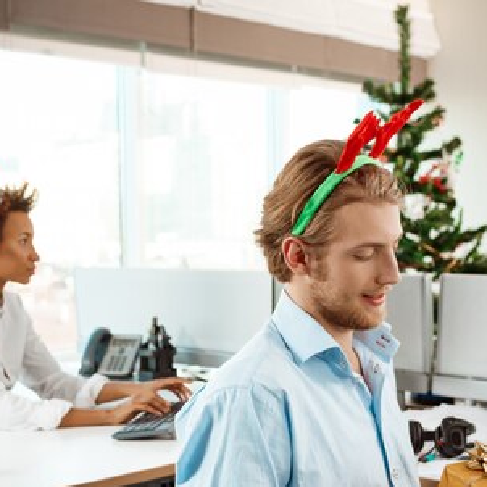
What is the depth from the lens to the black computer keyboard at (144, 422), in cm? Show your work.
Edge pixels: (113, 434), (178, 412)
Physical size parallel to the image plane: about 18.0 cm
Apparent size = sqrt((178 - 113)^2 + (434 - 412)^2) = 69 px
Focal length: about 1020 px
Depth = focal length * physical size / apparent size = 1020 * 18.0 / 69 = 266.1 cm
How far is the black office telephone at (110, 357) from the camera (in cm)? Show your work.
Edge pixels: (83, 351), (137, 362)
Physical size parallel to the image plane: about 19.1 cm
Apparent size = sqrt((137 - 83)^2 + (362 - 351)^2) = 55 px
Depth = focal length * physical size / apparent size = 1020 * 19.1 / 55 = 354.2 cm
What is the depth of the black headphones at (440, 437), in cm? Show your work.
Edge pixels: (408, 431), (475, 431)
Physical size parallel to the image plane: about 15.4 cm
Apparent size = 475 - 408 = 67 px
Depth = focal length * physical size / apparent size = 1020 * 15.4 / 67 = 234.4 cm
